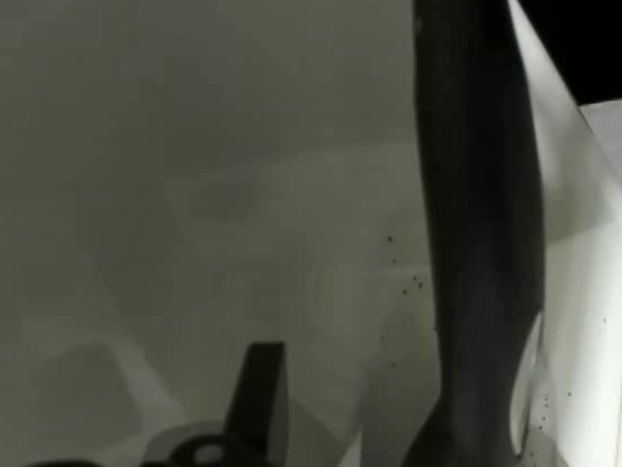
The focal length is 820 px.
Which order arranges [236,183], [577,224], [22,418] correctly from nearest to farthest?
[22,418]
[236,183]
[577,224]

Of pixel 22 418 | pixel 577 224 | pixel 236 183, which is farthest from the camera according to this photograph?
pixel 577 224

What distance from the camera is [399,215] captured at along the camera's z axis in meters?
0.238

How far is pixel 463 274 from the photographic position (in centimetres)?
16.4

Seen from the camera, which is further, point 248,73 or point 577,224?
point 577,224

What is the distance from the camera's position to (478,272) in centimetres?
16.4

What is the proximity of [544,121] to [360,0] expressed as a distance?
0.125 meters

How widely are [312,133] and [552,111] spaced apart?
159 millimetres

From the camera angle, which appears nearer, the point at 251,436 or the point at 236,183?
the point at 251,436

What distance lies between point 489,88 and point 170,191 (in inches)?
2.63

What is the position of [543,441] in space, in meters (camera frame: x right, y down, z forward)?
(0.089, 0.080, 0.307)

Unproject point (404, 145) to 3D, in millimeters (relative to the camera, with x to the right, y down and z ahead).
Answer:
(28, -26, 244)

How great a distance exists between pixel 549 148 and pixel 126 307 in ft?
0.724

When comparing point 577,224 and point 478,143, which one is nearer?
point 478,143

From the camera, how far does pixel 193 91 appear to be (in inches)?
6.94

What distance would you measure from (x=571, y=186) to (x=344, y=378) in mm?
181

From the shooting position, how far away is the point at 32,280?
0.467 feet

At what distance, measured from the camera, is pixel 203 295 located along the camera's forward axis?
6.84 inches

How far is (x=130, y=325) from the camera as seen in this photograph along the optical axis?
15.7 centimetres

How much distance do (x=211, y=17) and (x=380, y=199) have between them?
74mm

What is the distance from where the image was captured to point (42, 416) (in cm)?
14.1

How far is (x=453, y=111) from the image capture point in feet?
0.508

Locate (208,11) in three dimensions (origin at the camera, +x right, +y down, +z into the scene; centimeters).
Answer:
(-2.2, -4.8, 18.2)
